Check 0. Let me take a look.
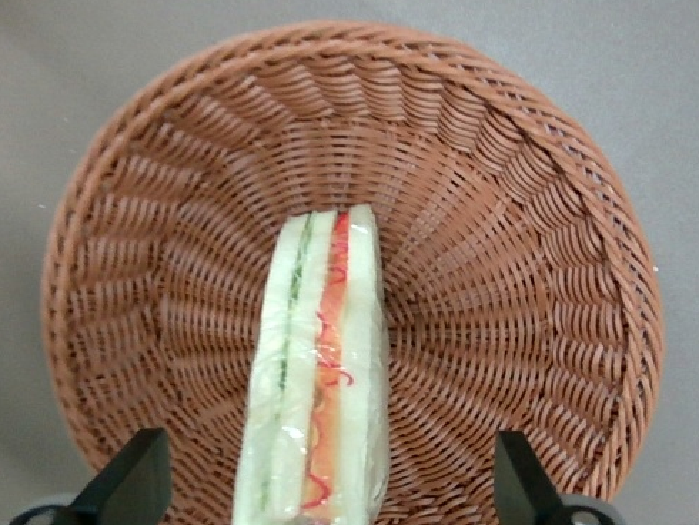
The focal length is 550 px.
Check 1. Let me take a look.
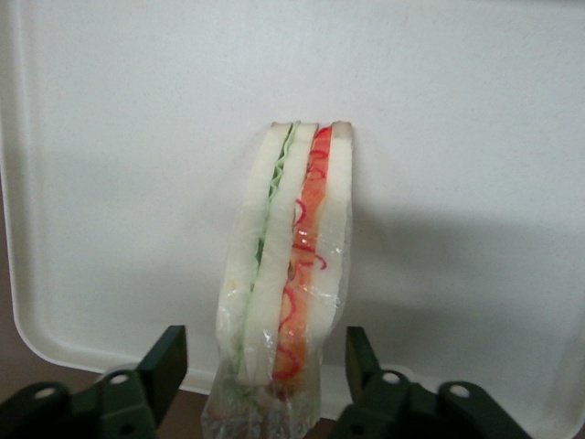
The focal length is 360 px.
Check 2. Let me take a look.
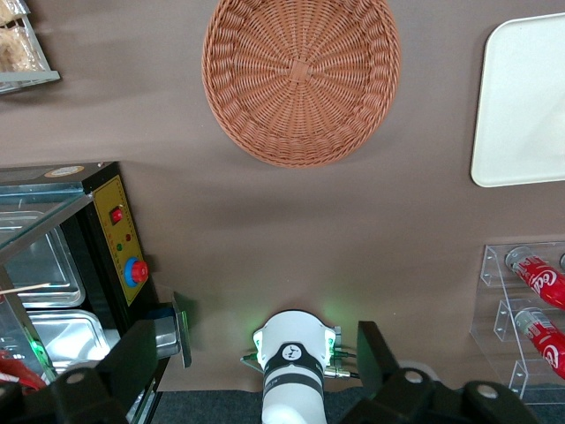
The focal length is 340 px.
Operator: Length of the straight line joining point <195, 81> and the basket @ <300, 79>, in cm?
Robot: 17.5 cm.
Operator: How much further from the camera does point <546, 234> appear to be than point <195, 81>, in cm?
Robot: 9.2 cm.
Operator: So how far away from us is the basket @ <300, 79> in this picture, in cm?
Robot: 55.0 cm.
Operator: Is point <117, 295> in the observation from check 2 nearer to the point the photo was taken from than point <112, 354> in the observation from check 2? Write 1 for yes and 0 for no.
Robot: 0
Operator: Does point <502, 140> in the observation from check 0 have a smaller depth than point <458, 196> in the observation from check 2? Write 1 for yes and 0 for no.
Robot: 1
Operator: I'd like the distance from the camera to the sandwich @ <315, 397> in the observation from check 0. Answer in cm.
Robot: 21.8 cm.
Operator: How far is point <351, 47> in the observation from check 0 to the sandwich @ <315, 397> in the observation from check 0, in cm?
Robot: 14.4 cm.
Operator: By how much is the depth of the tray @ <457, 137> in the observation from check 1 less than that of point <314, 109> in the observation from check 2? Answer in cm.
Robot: 37.4 cm.
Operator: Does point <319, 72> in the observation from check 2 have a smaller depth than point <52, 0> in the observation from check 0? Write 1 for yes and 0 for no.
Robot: 0
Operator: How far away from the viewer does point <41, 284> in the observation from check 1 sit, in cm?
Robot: 25.1 cm.
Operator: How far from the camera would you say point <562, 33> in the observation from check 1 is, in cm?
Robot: 17.6 cm.
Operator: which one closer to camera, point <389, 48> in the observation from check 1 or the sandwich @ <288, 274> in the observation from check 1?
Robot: The sandwich @ <288, 274> in the observation from check 1.
